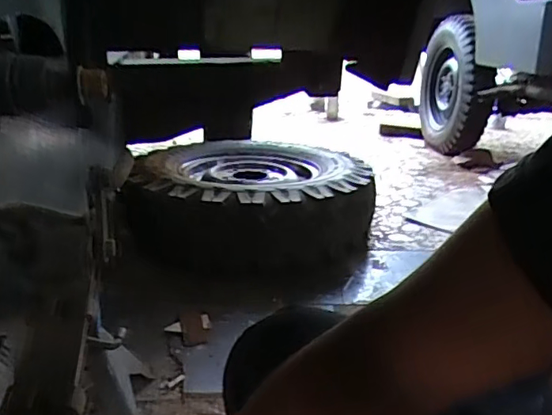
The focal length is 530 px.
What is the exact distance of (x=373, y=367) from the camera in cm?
28.6

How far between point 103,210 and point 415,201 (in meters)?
1.395

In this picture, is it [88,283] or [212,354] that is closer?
[88,283]

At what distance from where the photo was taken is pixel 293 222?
1.292 meters

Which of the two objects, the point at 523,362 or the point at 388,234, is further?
the point at 388,234

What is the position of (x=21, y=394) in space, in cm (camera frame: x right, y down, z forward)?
(-26.1, 19.1, 53.9)

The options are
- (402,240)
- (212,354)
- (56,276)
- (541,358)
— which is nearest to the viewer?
(541,358)

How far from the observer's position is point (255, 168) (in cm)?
162.0

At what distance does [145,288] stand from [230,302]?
19.5cm

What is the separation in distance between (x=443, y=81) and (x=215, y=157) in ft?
4.158

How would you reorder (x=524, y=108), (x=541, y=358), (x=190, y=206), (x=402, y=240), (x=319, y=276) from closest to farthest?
(x=541, y=358), (x=190, y=206), (x=319, y=276), (x=402, y=240), (x=524, y=108)

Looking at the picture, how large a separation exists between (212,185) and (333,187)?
31.3 centimetres

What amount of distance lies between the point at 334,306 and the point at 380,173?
3.408 feet

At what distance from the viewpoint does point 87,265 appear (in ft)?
2.129

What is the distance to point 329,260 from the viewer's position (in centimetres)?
139.1

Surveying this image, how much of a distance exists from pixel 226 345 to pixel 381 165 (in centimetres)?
137.3

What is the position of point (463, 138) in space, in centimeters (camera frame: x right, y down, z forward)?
(82.2, -30.3, 230.0)

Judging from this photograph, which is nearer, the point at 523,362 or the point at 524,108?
the point at 523,362

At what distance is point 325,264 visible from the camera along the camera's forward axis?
138.4 centimetres

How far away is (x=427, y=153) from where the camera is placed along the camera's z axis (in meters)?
2.463

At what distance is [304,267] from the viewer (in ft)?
4.452

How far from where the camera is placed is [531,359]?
0.270 metres

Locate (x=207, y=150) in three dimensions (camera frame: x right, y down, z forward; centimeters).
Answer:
(-22.1, -18.5, 169.8)
